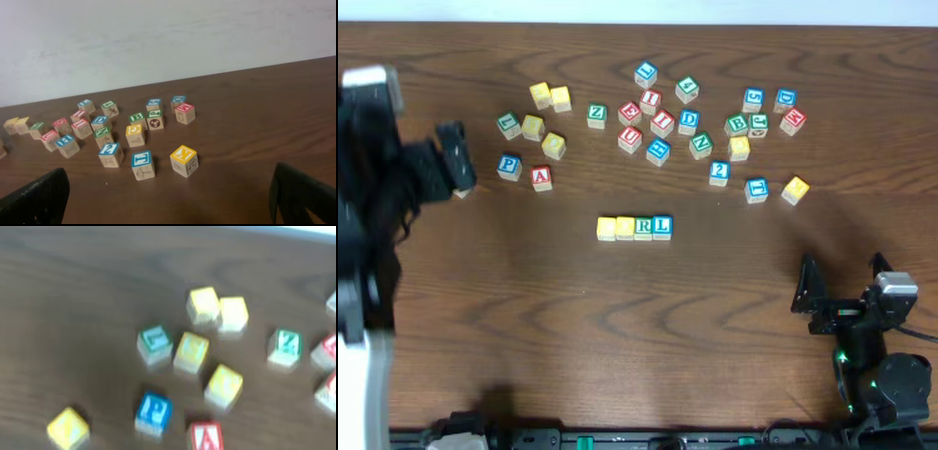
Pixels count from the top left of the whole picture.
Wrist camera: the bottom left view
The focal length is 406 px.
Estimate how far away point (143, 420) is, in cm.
40.2
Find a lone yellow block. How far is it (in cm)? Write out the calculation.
Pixel: (67, 430)
Edge pixels: (55, 444), (81, 417)
Size in the image = sqrt((81 - 55)^2 + (444 - 417)^2) = 37 px
Physical size ≈ 3.4 cm
Distance from the camera = focal length * physical size / size in the image = 406 * 3.4 / 37 = 37.3 cm
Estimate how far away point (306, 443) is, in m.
0.437
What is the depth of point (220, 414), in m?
0.443
